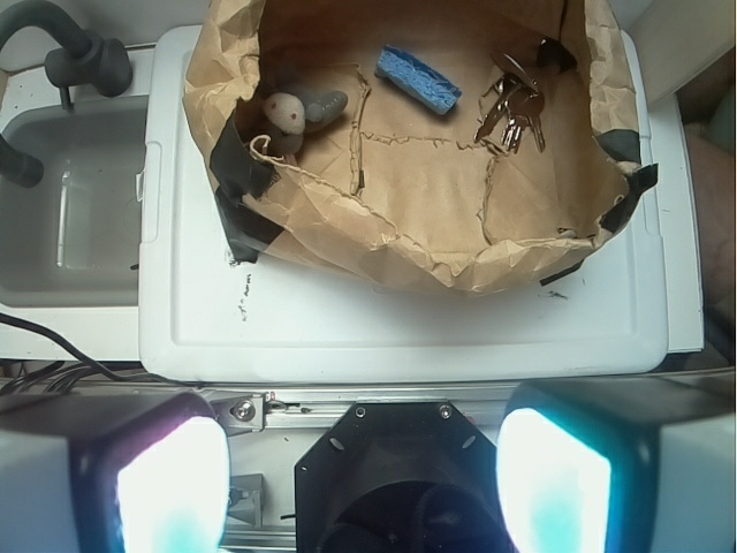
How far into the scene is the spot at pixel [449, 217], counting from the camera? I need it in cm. ~29.3 cm
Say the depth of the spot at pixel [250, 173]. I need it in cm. ~19.1 cm
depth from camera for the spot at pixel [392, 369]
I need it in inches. ~11.1 in
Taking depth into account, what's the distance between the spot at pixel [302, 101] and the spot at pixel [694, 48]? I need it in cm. ~28.7 cm
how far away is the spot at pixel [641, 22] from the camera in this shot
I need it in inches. ~11.1 in
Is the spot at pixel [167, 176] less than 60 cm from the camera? yep
